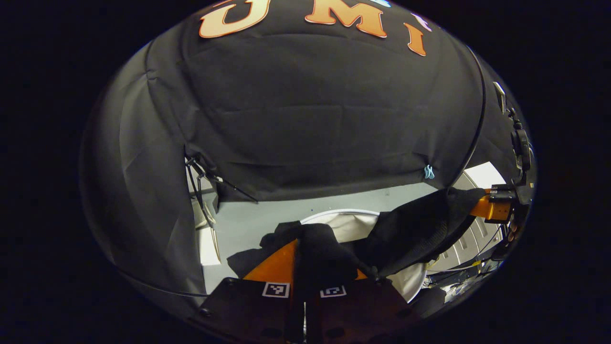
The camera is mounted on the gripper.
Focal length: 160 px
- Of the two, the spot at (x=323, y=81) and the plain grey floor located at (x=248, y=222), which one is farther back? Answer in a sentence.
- The plain grey floor located at (x=248, y=222) is further.
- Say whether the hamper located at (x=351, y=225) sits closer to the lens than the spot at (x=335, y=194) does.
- yes
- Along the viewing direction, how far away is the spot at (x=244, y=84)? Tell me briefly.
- 44.8 centimeters.
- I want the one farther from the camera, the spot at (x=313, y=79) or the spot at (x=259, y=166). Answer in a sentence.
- The spot at (x=259, y=166) lies farther out.
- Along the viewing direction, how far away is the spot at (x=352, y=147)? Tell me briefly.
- About 78.0 centimeters from the camera.
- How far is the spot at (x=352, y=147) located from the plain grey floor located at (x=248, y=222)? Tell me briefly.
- Close to 76.7 centimeters.
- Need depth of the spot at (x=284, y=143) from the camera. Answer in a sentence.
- The camera is 70.9 centimeters from the spot at (x=284, y=143).
